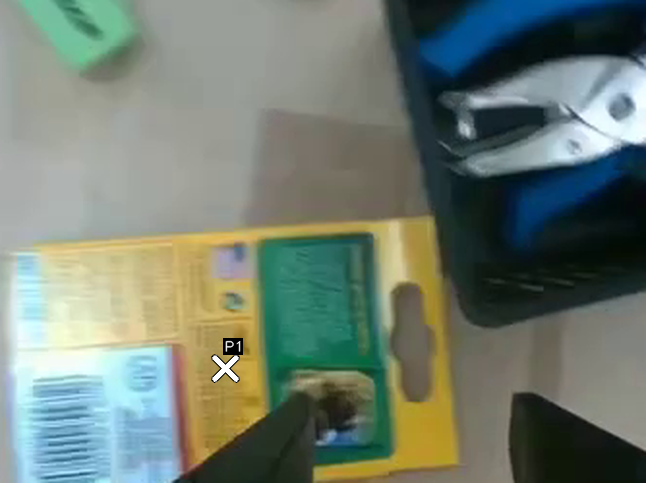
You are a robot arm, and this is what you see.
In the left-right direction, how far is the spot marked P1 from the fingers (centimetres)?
5 cm left
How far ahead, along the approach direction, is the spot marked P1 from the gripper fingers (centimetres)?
around 6 cm
